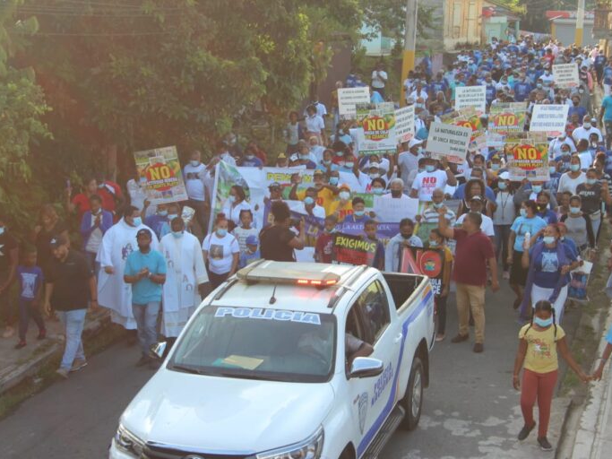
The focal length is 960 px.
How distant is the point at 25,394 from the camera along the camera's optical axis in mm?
10564

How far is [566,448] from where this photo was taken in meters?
9.06

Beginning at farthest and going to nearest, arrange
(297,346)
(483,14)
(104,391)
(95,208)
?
1. (483,14)
2. (95,208)
3. (104,391)
4. (297,346)

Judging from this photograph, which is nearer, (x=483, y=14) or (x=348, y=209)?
(x=348, y=209)

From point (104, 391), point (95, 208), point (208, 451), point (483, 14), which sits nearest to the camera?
point (208, 451)

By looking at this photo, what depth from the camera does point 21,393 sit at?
34.9ft

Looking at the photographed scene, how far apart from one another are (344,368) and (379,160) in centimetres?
1157

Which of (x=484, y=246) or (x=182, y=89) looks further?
(x=182, y=89)

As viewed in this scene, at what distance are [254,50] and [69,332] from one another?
7.89 meters

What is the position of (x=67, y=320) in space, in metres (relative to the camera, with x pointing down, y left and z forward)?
(1.03, 2.70, 10.93)

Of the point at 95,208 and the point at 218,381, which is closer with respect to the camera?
the point at 218,381

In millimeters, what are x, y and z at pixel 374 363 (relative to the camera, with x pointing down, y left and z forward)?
(1001, -516, 7191)

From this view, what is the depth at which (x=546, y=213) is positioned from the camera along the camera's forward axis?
13.9 meters

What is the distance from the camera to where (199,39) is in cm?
1551

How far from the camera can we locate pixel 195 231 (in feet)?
59.9

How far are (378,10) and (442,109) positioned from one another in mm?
16828

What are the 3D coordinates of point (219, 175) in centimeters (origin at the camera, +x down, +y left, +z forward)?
(-89, 141, 1578)

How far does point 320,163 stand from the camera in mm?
18420

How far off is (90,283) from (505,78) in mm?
23358

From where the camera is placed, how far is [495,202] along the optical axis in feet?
50.0

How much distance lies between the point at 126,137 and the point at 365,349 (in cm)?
893

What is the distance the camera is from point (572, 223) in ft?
47.0

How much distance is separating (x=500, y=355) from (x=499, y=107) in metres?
9.50
